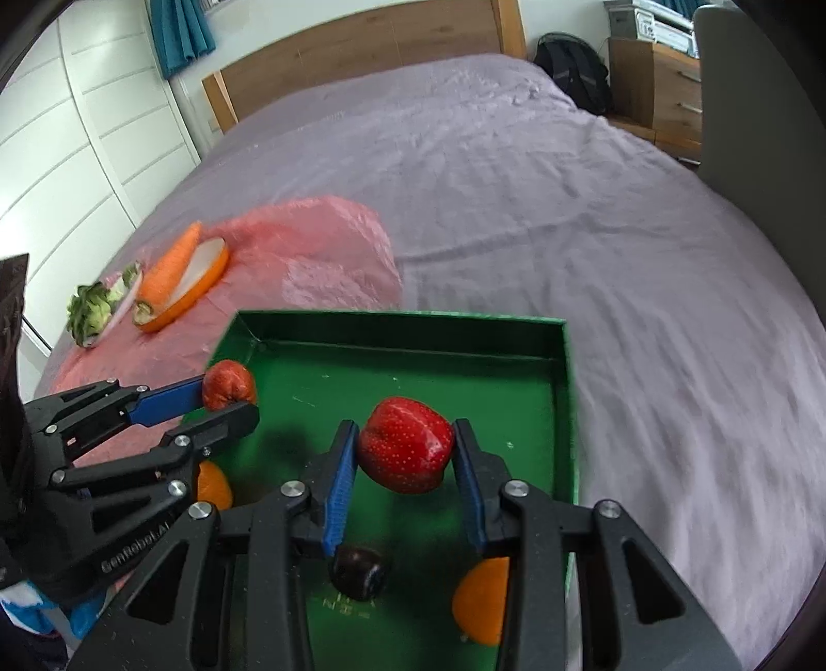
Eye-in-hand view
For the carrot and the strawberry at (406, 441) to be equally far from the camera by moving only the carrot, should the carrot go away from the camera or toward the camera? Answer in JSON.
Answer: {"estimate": "toward the camera"}
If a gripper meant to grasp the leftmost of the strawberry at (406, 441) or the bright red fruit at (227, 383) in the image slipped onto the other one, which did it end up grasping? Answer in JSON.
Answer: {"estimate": "the strawberry"}
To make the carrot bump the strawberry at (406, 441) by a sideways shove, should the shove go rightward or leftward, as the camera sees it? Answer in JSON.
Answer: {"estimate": "rightward"}
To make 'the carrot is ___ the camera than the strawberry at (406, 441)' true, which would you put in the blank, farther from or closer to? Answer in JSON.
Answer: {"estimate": "farther from"}
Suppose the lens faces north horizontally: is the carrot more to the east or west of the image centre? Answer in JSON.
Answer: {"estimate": "west"}
